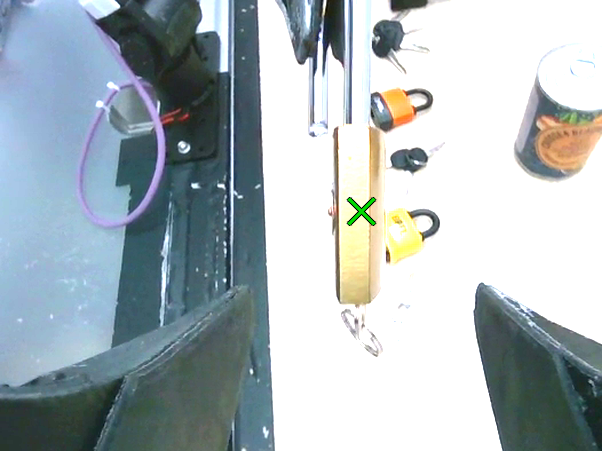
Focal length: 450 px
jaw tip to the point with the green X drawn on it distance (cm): 3.7
